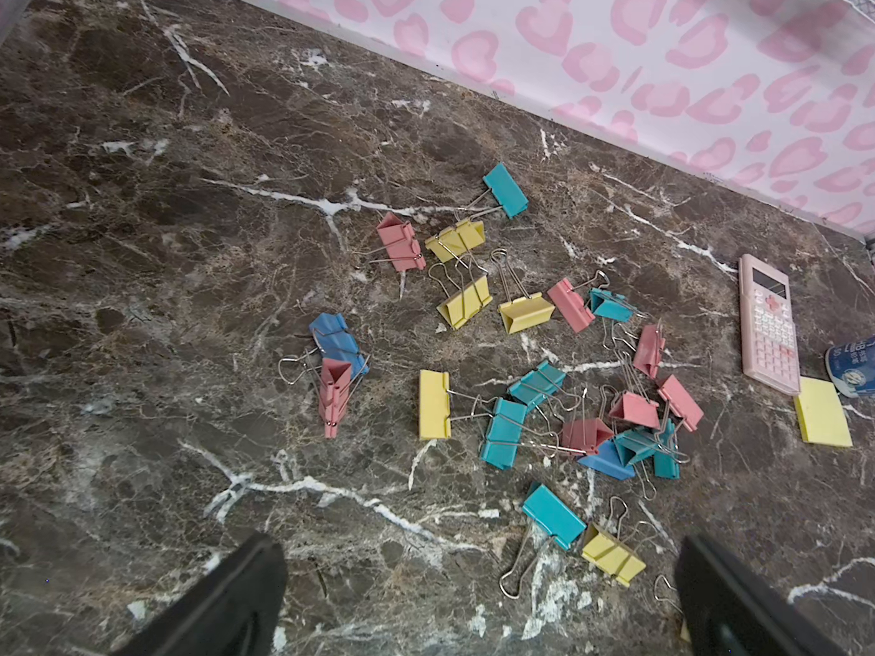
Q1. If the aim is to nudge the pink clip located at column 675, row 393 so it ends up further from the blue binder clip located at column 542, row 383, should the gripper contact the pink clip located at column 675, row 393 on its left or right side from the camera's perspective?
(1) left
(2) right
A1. (1)

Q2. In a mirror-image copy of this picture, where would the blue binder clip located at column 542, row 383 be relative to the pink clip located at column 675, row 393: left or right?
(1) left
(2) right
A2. (2)

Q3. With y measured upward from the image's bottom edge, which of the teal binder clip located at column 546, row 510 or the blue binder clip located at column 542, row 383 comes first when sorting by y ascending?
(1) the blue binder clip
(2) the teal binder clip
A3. (2)

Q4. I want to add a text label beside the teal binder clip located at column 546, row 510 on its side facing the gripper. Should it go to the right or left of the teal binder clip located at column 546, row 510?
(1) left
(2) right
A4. (1)

